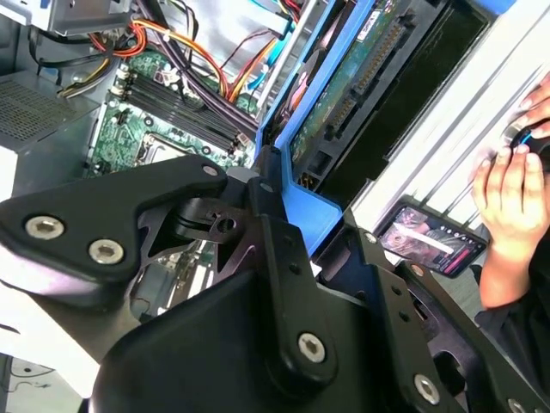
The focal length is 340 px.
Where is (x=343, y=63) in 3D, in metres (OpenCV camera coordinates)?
(0.027, -0.055, 0.132)

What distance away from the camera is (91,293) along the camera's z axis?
6.3cm

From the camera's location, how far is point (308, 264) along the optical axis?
0.284 feet

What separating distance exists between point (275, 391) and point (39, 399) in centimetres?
258.2

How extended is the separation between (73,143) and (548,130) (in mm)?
530

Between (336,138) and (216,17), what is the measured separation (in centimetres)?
30.2

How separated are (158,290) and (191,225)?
352 mm

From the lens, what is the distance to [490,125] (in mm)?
415

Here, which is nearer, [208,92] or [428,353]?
[428,353]

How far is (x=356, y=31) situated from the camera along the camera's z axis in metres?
0.130

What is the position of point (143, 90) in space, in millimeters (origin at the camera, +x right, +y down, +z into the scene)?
(-147, -127, 379)

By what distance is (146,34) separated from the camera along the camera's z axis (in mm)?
319

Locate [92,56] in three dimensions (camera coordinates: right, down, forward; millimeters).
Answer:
(-191, -156, 354)

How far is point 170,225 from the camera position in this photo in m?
0.104

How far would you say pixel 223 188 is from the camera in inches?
4.44

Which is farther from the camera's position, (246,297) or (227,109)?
(227,109)

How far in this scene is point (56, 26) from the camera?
0.230 metres

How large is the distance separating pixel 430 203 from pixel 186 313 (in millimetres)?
468

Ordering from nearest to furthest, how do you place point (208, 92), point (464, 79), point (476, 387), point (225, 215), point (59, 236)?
point (59, 236), point (476, 387), point (225, 215), point (208, 92), point (464, 79)

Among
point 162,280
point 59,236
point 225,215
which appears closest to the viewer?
point 59,236

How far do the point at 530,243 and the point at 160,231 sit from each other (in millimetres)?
516

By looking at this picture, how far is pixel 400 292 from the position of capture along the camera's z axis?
0.313 ft

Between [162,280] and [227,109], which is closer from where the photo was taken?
[227,109]
